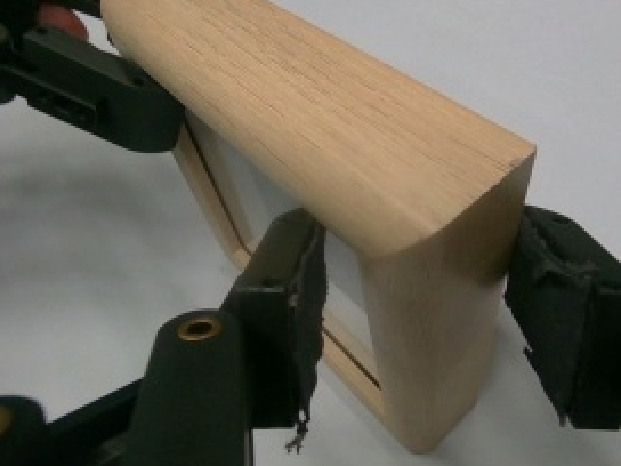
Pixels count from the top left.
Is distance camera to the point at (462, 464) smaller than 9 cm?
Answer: no
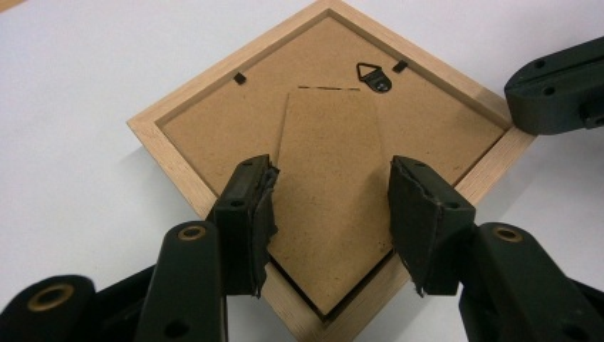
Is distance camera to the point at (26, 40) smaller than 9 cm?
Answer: no
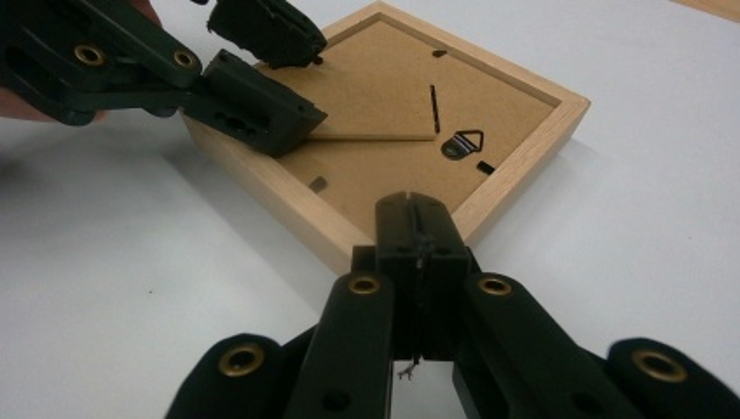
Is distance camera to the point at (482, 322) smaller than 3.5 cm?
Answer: no
